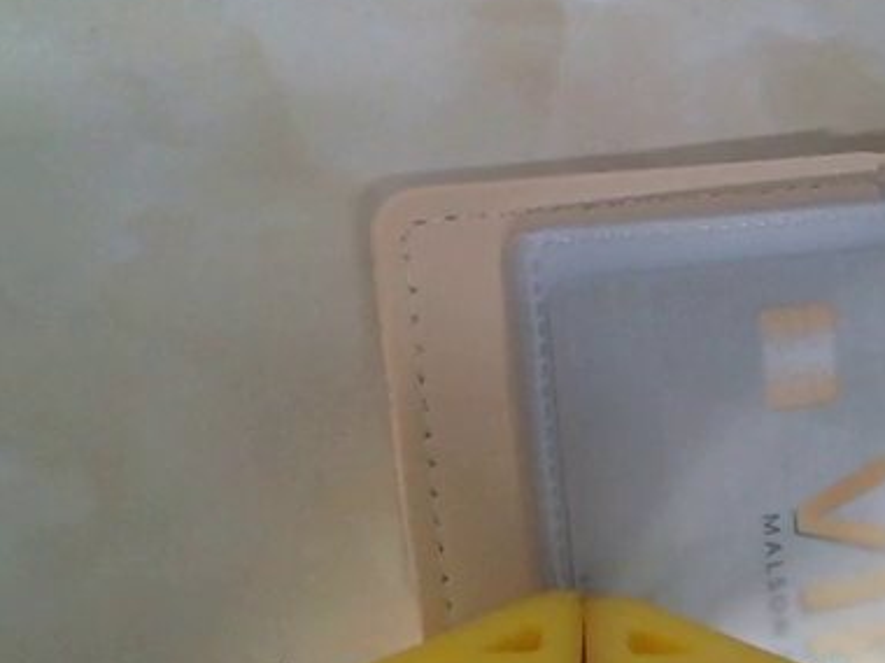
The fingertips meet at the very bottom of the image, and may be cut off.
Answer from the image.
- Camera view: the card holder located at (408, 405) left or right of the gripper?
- Left
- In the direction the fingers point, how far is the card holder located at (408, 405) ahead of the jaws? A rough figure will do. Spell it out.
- Eleven millimetres
